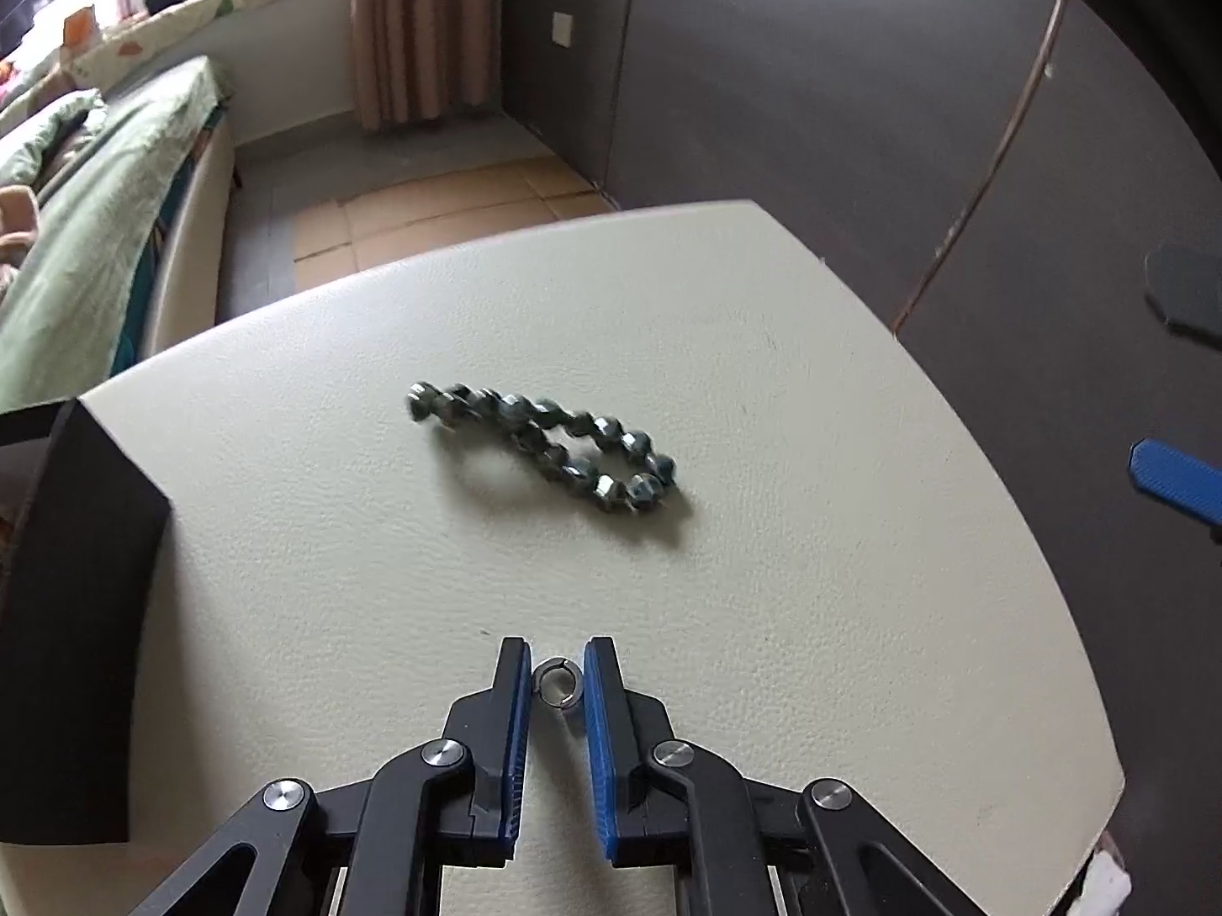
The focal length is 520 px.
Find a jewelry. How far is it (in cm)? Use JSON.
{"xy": [523, 418], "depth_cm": 14.7}
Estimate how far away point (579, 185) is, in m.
1.02
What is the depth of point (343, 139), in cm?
113.6
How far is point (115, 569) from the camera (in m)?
0.11
